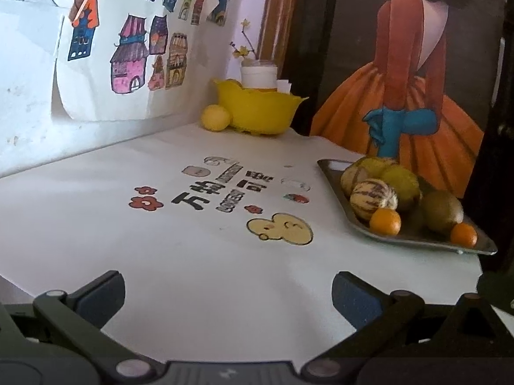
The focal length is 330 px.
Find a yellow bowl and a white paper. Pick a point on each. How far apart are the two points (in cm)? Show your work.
Yellow bowl: at (258, 112), depth ≈ 65.2 cm
White paper: at (212, 292), depth ≈ 19.2 cm
Difference in the image plane ≈ 24.1 cm
Depth difference = 65.2 − 19.2 = 46.0 cm
Straight-line distance = √(difference in the image plane² + depth difference²) = √(24.1² + 46.0²) = 51.9 cm
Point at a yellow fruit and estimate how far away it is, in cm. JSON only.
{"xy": [216, 117], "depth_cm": 64.1}
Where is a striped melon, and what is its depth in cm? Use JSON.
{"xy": [372, 194], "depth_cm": 32.0}
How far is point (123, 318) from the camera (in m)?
0.157
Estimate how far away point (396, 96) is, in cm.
89.1
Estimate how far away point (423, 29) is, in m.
0.790
